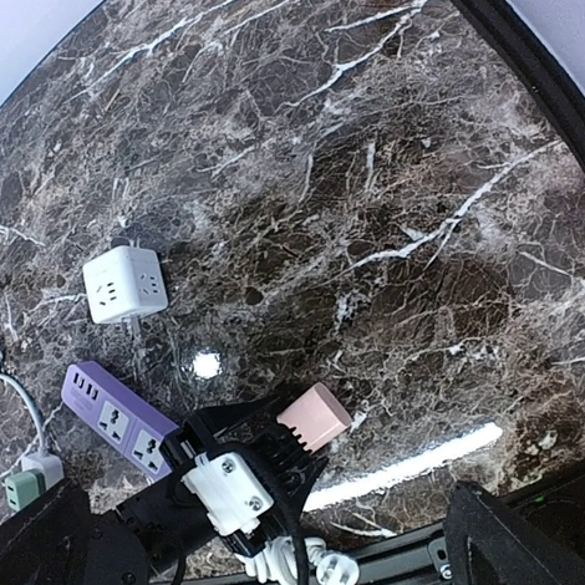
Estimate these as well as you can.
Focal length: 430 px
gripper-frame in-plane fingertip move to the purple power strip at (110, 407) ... 15.6 cm to the left / 18.0 cm down
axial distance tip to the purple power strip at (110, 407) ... 23.9 cm
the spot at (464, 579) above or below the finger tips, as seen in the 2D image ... Below
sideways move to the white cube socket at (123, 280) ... 12.5 cm to the left
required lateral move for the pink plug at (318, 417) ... Right
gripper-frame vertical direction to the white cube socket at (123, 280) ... Down
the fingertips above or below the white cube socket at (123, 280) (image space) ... Below
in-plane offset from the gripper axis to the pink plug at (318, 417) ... 3.6 cm to the right / 13.2 cm down
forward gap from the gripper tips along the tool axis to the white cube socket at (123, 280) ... 25.8 cm
